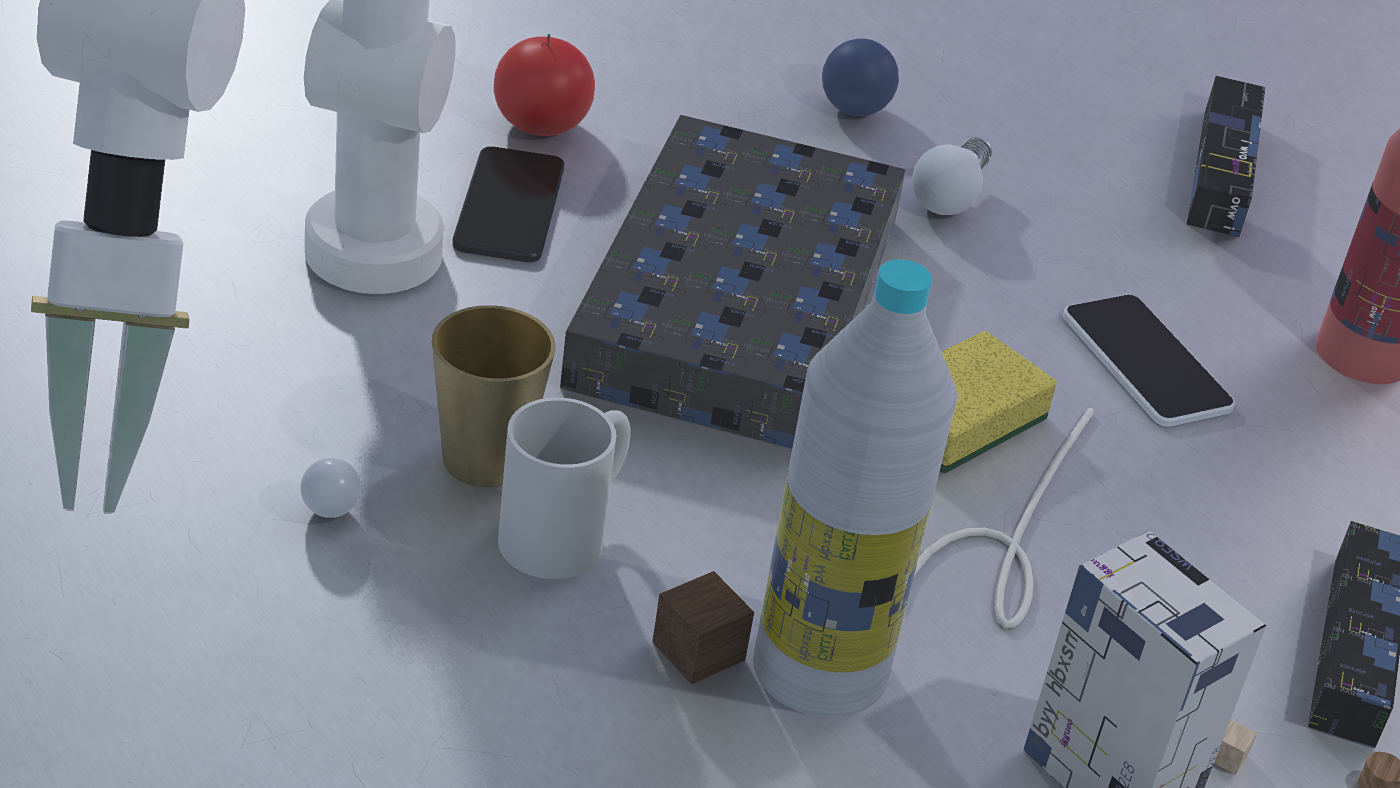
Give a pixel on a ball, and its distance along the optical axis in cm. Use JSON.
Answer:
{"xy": [860, 77], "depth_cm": 195.9}

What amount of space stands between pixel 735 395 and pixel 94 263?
1.675 ft

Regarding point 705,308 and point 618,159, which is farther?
point 618,159

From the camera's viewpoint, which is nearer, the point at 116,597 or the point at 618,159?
the point at 116,597

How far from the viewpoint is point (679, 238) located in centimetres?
173.4

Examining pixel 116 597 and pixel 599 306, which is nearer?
pixel 116 597

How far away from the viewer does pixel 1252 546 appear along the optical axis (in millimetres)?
1618

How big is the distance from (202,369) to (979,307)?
0.60 m

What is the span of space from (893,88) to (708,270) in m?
0.36

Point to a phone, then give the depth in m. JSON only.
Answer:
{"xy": [1148, 360], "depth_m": 1.761}

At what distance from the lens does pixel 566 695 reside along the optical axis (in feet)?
4.68

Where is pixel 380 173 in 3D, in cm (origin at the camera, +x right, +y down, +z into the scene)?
(-23.3, -16.1, 167.7)

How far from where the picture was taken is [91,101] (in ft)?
4.09

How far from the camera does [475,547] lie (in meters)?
1.52

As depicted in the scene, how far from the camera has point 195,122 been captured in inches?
73.79

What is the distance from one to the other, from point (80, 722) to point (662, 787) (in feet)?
1.14

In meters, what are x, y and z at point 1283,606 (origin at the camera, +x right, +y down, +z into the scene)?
(0.399, 0.145, 1.572)

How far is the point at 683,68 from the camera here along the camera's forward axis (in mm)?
2033

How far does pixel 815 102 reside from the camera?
2.02m
